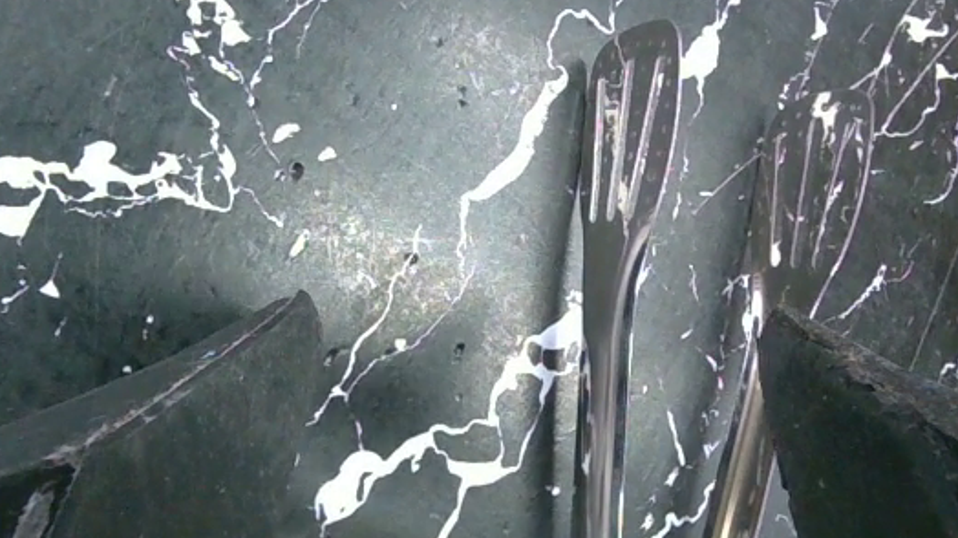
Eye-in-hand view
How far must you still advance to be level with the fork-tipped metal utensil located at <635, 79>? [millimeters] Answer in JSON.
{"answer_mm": 105}
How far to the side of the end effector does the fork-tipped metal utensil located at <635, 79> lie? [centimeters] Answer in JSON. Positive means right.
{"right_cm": 2.9}
